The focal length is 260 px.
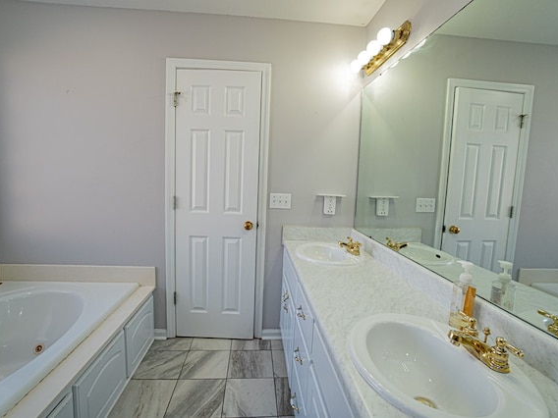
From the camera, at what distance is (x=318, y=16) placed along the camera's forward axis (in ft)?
5.95

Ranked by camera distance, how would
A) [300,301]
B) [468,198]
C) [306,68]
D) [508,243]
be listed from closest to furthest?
[508,243] → [468,198] → [300,301] → [306,68]

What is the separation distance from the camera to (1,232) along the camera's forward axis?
1.93 metres

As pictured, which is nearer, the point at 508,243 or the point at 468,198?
the point at 508,243

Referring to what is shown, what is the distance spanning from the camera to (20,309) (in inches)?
67.3

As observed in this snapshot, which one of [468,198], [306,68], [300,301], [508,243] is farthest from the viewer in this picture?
[306,68]

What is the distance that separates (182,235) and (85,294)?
0.73 meters

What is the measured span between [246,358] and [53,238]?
173 cm

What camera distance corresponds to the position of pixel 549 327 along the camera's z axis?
70 cm

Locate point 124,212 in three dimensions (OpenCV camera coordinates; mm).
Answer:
(-1193, 27, 1974)

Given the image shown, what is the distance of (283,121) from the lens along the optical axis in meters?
1.94

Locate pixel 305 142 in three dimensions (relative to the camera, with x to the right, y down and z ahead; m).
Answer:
(0.20, -0.51, 1.97)

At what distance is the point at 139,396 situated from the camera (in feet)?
4.99

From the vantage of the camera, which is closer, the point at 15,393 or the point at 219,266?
the point at 15,393

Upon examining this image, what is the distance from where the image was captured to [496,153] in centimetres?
91

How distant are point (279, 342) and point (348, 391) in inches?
61.3

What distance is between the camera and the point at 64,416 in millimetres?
1099

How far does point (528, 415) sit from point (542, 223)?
21.5 inches

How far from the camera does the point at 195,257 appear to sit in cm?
202

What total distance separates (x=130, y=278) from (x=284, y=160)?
1.52m

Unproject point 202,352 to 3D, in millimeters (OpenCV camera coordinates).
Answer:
(-571, 1080, 1917)

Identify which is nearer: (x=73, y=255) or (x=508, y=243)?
(x=508, y=243)

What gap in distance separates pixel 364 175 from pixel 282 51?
111cm
